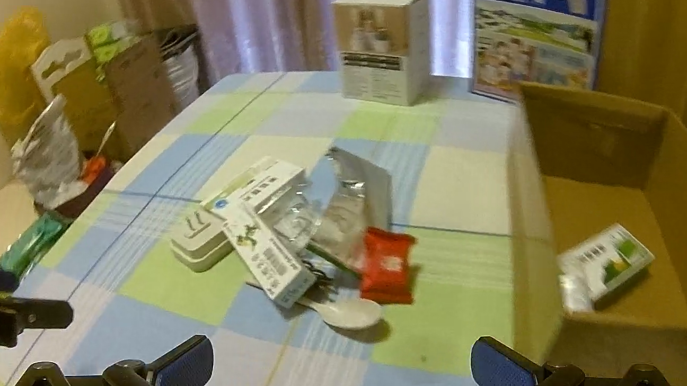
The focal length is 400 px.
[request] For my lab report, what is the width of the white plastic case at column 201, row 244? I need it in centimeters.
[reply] 6.1 centimeters or so.
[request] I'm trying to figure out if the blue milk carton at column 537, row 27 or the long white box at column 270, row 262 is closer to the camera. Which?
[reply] The nearer one is the long white box.
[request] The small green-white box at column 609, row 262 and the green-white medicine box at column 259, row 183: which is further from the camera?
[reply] My answer is the green-white medicine box.
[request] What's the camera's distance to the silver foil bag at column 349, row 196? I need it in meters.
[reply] About 0.374 meters from the camera.
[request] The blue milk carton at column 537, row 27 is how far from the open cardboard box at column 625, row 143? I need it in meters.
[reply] Around 0.241 meters.
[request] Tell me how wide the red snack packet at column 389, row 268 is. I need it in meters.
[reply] About 0.042 meters across.
